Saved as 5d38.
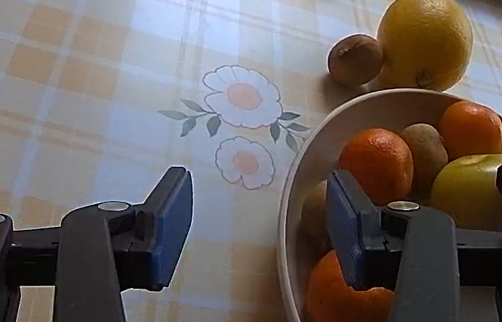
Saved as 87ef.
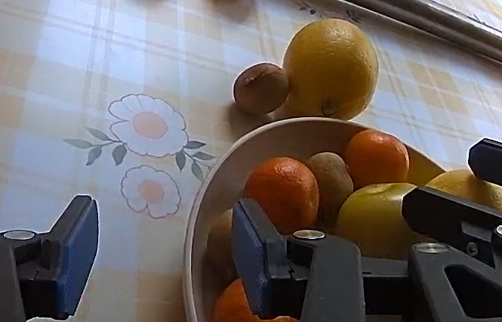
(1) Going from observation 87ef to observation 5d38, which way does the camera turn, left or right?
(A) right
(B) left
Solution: (B) left
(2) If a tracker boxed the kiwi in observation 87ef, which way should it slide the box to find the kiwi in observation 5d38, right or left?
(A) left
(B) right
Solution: (B) right
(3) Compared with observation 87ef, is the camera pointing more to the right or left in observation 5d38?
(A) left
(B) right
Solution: (A) left
